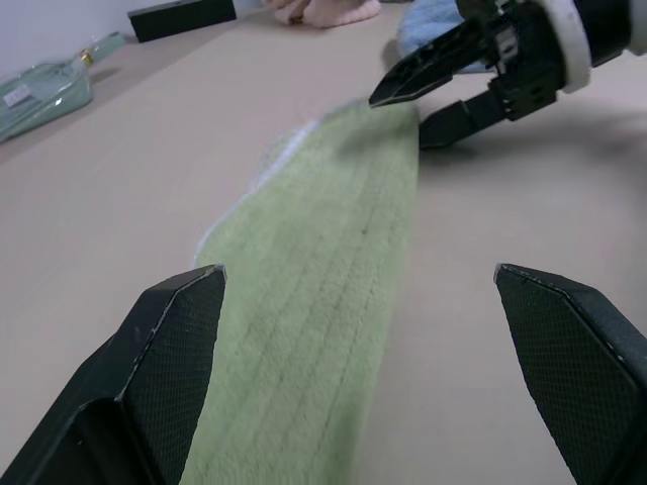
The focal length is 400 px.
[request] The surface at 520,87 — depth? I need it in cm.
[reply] 22.1 cm
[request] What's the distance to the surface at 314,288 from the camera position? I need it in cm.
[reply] 18.9 cm
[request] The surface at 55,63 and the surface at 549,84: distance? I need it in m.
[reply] 0.550 m
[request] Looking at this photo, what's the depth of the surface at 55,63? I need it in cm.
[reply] 48.9 cm
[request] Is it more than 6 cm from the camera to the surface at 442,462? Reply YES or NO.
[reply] YES
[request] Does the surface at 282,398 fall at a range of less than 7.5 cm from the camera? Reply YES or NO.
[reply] NO
